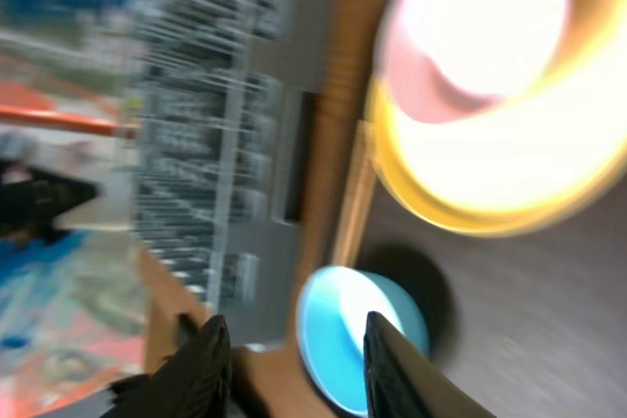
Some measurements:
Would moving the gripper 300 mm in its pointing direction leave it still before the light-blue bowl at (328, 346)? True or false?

false

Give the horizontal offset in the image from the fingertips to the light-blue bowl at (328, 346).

It's 0.036 m right.

